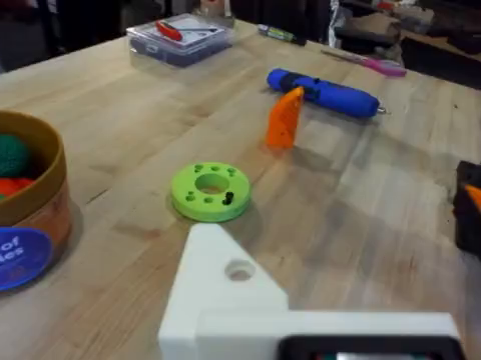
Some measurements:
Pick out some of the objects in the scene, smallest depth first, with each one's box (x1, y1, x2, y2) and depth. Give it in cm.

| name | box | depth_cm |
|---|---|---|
| green round disc | [171, 163, 251, 222] | 42.2 |
| orange plastic wedge | [266, 87, 305, 148] | 50.1 |
| blue electric screwdriver | [268, 69, 386, 118] | 62.2 |
| clear plastic box | [126, 14, 233, 67] | 68.6 |
| red utility knife | [155, 21, 182, 41] | 69.2 |
| pink handled tool | [322, 49, 407, 77] | 85.9 |
| black marker | [258, 24, 307, 46] | 91.8 |

